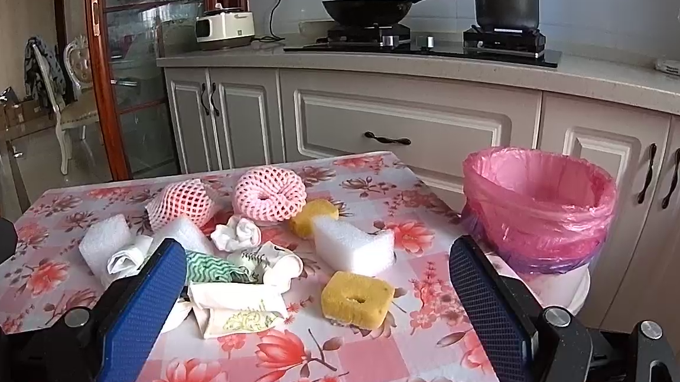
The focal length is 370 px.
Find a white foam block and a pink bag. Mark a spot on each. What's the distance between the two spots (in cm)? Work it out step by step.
White foam block: pixel (351, 250), depth ~ 39.7 cm
Pink bag: pixel (541, 208), depth ~ 37.7 cm
Difference across the image ~ 23.6 cm
Depth difference = 39.7 - 37.7 = 2.0 cm
Total distance = sqrt(difference across the image**2 + depth difference**2) = sqrt(23.6**2 + 2.0**2) = 23.7 cm
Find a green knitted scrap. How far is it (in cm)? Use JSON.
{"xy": [203, 268], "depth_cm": 36.5}
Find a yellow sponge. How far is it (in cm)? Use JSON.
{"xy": [351, 298], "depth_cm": 34.7}
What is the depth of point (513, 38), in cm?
81.9
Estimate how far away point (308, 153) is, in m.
1.122
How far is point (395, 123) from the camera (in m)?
0.889
